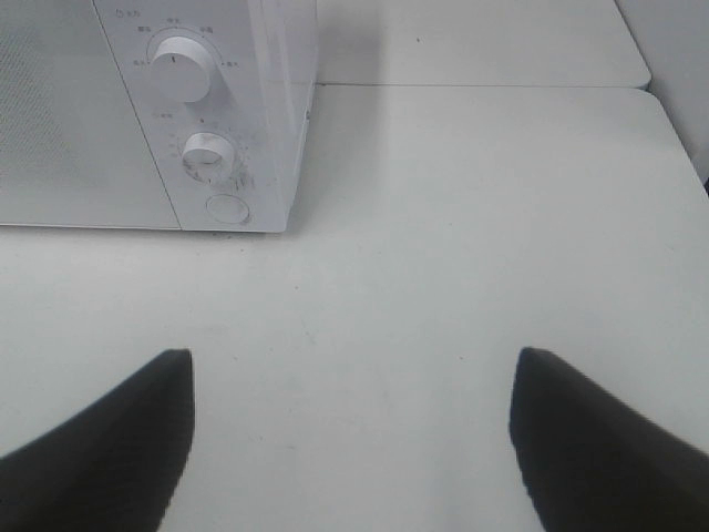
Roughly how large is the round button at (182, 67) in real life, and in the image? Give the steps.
True size ~ 4.0 cm
Edge pixels: (171, 99), (193, 40)
Size in the image = sqrt((193 - 171)**2 + (99 - 40)**2) = 63 px
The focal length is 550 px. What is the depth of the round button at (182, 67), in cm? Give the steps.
Distance = focal length * true size / size in the image = 550 * 4.0 / 63 = 34.9 cm
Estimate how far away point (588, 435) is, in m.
0.089
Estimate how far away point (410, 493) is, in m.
0.361
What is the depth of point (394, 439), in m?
0.383
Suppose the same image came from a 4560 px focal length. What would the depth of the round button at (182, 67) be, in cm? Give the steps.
Distance = focal length * true size / size in the image = 4560 * 4.0 / 63 = 289.5 cm
